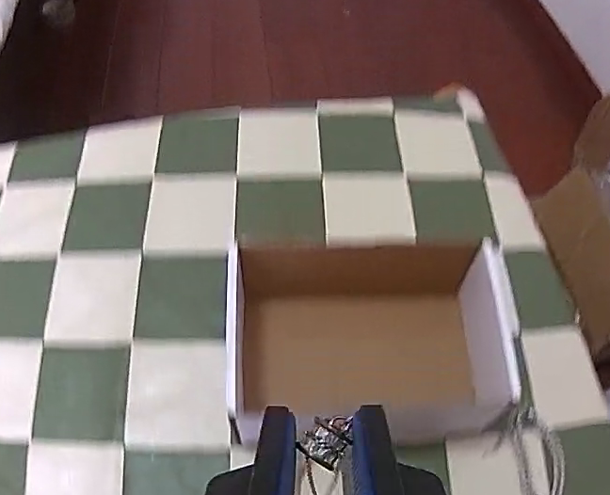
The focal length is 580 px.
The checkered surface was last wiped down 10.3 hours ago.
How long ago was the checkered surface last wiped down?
10.3 hours ago
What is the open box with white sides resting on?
The green and cream checkered surface
Roughly how far is the checkered table near (x=88, y=311) from the open white cardboard box near (x=362, y=335) in the actual scene?
Around 8.2 inches.
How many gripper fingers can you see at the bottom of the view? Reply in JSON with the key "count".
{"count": 2}
How far from the camera would you say the checkered table near (x=88, y=311) is?
Around 16.4 inches.
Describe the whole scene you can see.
An open box with white sides and a brown inside sits on a surface with a green and cream checkered pattern, and a greyish cord-like loop lies beside it. Your two dark gripper fingers are at the bottom, with a small tangled bundle that looks shiny and wiry between them. Beyond the checkered surface is a reddish-brown floor, with part of a brown cardboard object at the right edge.
